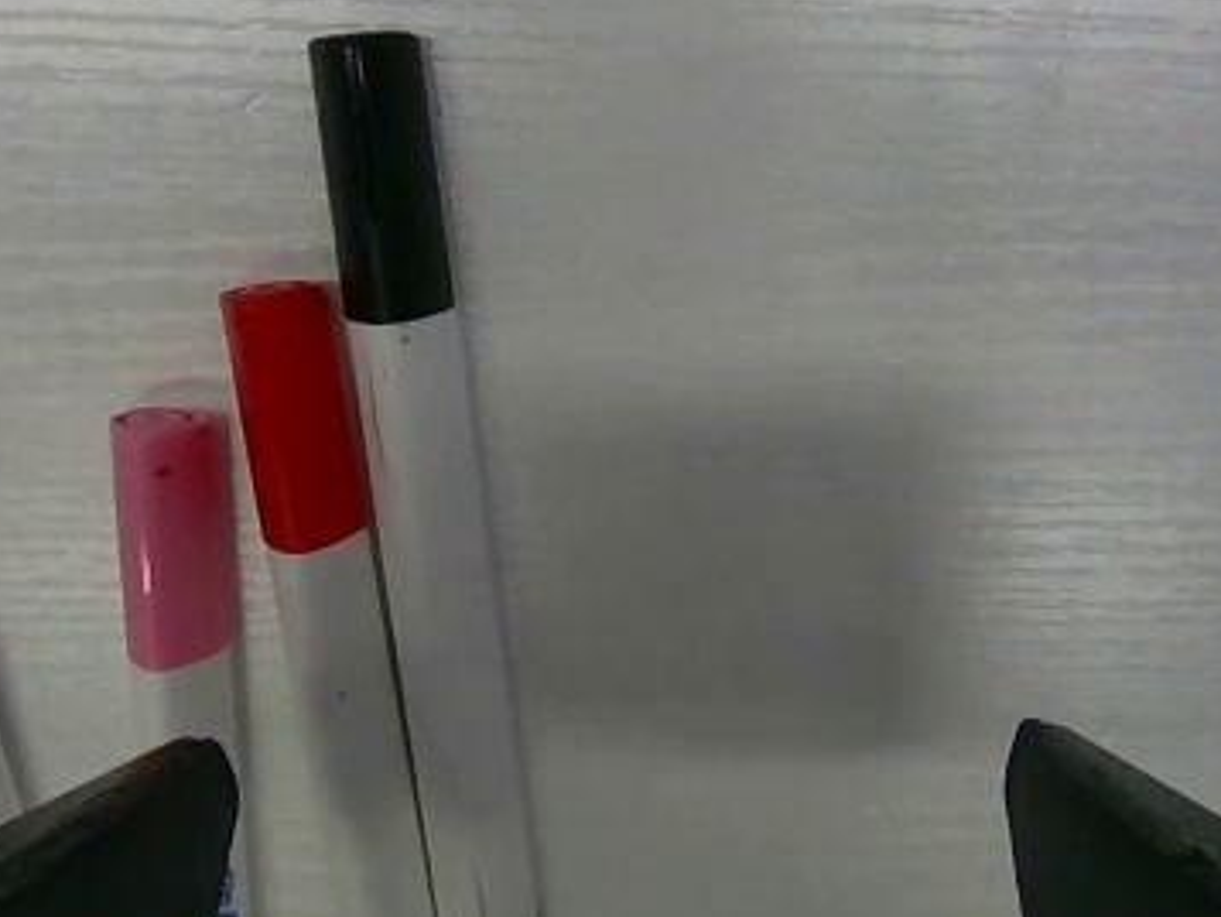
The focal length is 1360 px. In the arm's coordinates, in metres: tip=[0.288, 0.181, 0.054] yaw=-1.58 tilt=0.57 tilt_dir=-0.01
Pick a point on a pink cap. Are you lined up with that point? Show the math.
Pink cap: pixel (165, 453)
Spot straight below the gripper: (623, 673)
Offset right in the picture ≈ -0.054 m
Offset up in the picture ≈ 0.031 m
Picture right, in the arm's axes = (cos(yaw), sin(yaw)) = (cos(-1.58), sin(-1.58)) = (-0.009, -1.000)
Picture up, in the arm's axes = (-sin(yaw), cos(yaw)) = (1.000, -0.009)
Move = offset right × picture right + offset up × picture up = -0.054 × (-0.009, -1.000) + 0.031 × (1.000, -0.009) = (0.031, 0.054) m
New position = tip + move = (0.288, 0.181) + (0.031, 0.054) = (0.319, 0.235) m
Length of the move = √(0.031² + 0.054²) = 0.062 m
Lined up (within 0.02 m)? 0.062 ≥ 0.02, so no
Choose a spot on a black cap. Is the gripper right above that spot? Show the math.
Black cap: pixel (371, 76)
Spot straight below the gripper: (623, 673)
Offset right in the picture ≈ -0.026 m
Offset up in the picture ≈ 0.073 m
Picture right, in the arm's axes = (cos(yaw), sin(yaw)) = (cos(-1.58), sin(-1.58)) = (-0.009, -1.000)
Picture up, in the arm's axes = (-sin(yaw), cos(yaw)) = (1.000, -0.009)
Move = offset right × picture right + offset up × picture up = -0.026 × (-0.009, -1.000) + 0.073 × (1.000, -0.009) = (0.073, 0.025) m
New position = tip + move = (0.288, 0.181) + (0.073, 0.025) = (0.361, 0.206) m
Length of the move = √(0.073² + 0.025²) = 0.077 m
Lined up (within 0.02 m)? 0.077 ≥ 0.02, so no
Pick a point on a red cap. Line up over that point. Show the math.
Red cap: pixel (282, 326)
Spot straight below the gripper: (623, 673)
Offset right in the picture ≈ -0.038 m
Offset up in the picture ≈ 0.046 m
Picture right, in the arm's axes = (cos(yaw), sin(yaw)) = (cos(-1.58), sin(-1.58)) = (-0.009, -1.000)
Picture up, in the arm's axes = (-sin(yaw), cos(yaw)) = (1.000, -0.009)
Move = offset right × picture right + offset up × picture up = -0.038 × (-0.009, -1.000) + 0.046 × (1.000, -0.009) = (0.046, 0.038) m
New position = tip + move = (0.288, 0.181) + (0.046, 0.038) = (0.334, 0.219) m
Length of the move = √(0.046² + 0.038²) = 0.060 m
Lined up before the move (within 0.02 m)? 0.060 ≥ 0.02, so no
